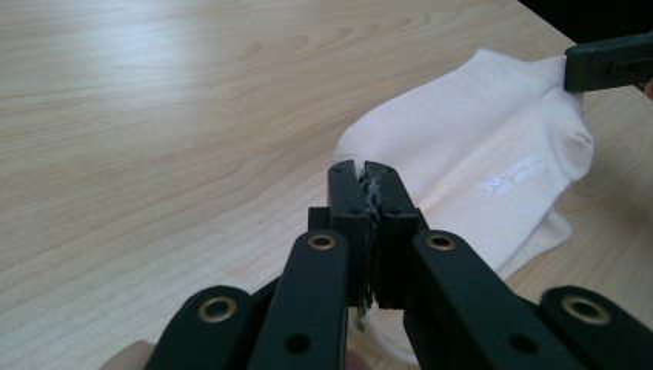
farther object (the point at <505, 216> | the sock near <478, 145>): the sock near <478, 145>
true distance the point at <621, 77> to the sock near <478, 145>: 11.9cm
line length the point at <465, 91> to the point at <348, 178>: 9.8cm
